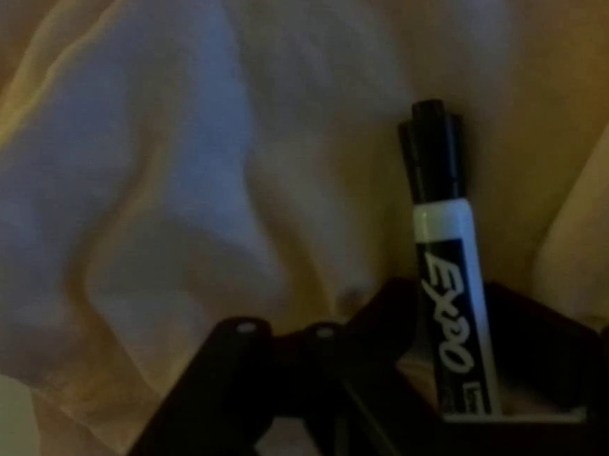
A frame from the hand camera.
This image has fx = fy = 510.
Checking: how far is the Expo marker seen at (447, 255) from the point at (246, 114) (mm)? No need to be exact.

67 mm

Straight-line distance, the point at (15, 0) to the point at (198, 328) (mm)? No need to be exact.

109 mm

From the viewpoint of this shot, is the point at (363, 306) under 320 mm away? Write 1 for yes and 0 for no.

1

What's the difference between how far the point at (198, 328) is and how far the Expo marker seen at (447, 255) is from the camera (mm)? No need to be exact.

27 mm

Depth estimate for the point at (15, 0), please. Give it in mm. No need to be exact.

157 mm

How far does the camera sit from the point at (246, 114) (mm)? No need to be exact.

144 mm

